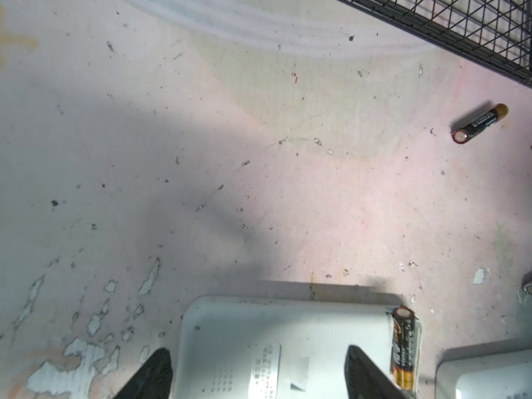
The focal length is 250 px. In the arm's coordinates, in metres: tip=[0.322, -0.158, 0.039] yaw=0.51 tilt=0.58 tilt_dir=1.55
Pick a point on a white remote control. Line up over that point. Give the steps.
White remote control: at (279, 341)
Spot straight below the gripper: (238, 335)
Gap right in the picture ≈ 0.019 m
Gap up in the picture ≈ -0.005 m
Picture right, in the arm's axes = (cos(yaw), sin(yaw)) = (cos(0.51), sin(0.51)) = (0.873, 0.488)
Picture up, in the arm's axes = (-sin(yaw), cos(yaw)) = (-0.488, 0.873)
Move = gap right × picture right + gap up × picture up = 0.019 × (0.873, 0.488) + (-0.005) × (-0.488, 0.873) = (0.019, 0.005) m
New position = tip + move = (0.322, -0.158) + (0.019, 0.005) = (0.341, -0.153) m
Length of the move = √(0.019² + 0.005²) = 0.01965 m
Lined up already (within 0.02 m)? 0.01965 < 0.02, so yes
